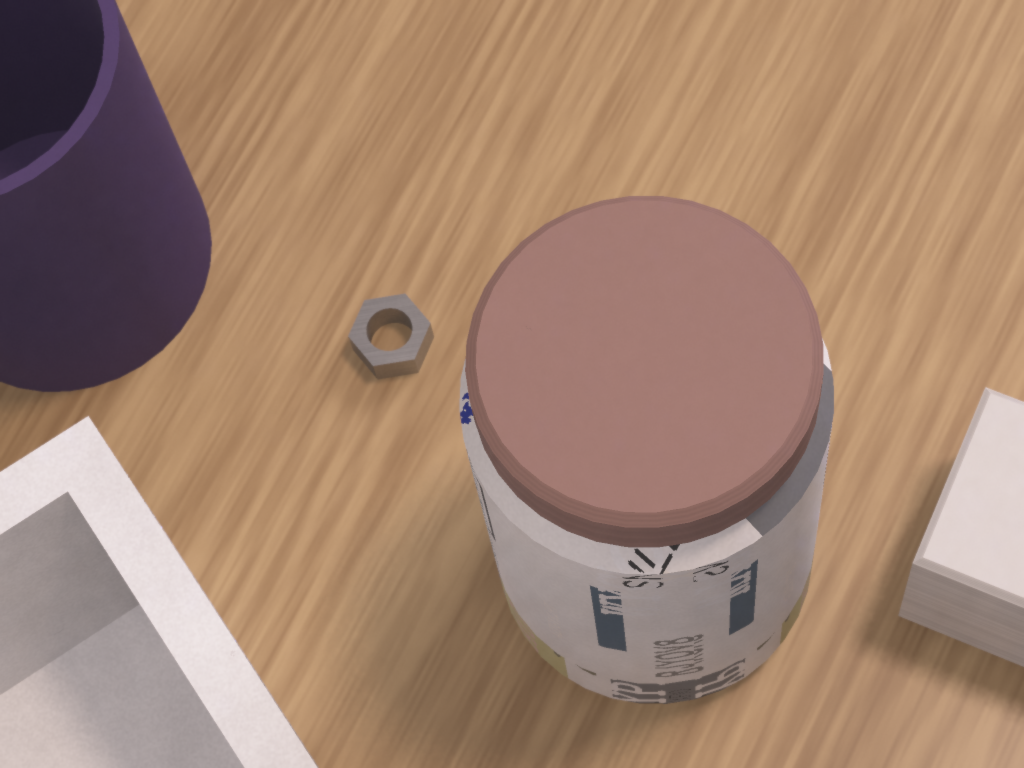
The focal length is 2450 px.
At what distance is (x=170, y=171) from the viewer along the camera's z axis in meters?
0.518

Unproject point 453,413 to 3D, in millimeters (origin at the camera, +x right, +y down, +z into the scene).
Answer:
(-13, 7, 543)

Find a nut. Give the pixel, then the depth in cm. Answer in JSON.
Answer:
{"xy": [382, 316], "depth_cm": 54.7}

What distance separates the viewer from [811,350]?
41.5 centimetres

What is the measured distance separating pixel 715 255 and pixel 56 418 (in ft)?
0.620

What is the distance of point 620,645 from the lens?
1.540ft

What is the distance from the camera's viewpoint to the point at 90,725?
0.520 m

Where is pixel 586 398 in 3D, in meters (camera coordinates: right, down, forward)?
(0.013, 0.002, 0.415)

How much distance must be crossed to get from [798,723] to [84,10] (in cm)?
21.0

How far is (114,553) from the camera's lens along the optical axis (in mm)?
457

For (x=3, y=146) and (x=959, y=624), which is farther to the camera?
(x=3, y=146)

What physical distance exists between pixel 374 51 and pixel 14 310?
11.8 cm

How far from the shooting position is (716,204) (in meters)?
0.557

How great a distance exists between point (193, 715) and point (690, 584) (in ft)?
0.448

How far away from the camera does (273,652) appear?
52.6 cm

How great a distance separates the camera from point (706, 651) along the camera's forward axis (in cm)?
47.7

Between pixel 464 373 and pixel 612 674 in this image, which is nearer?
pixel 464 373

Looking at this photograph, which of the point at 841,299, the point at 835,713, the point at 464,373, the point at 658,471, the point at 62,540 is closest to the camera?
the point at 658,471
